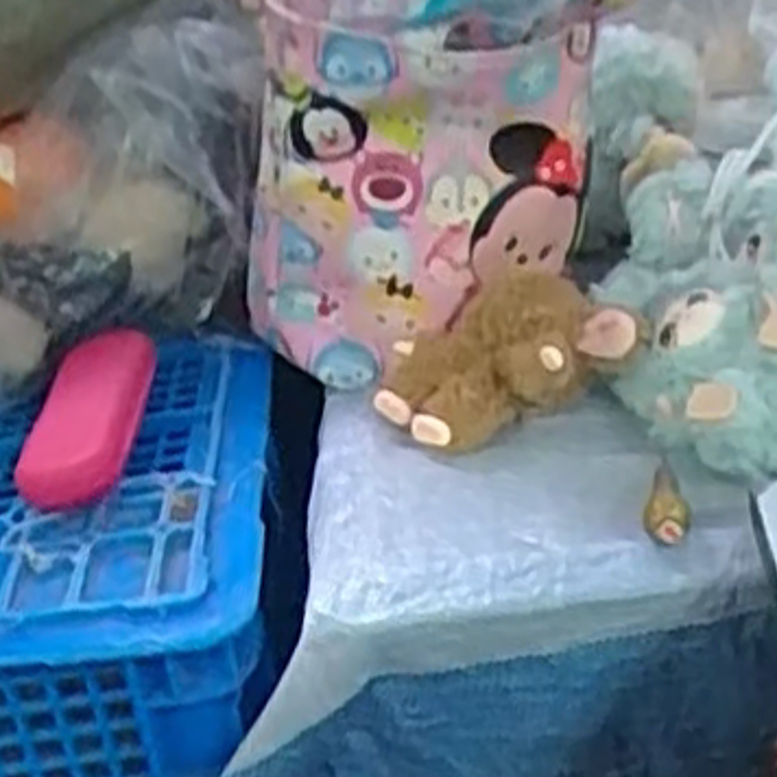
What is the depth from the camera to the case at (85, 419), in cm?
68.1
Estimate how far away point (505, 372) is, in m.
0.666
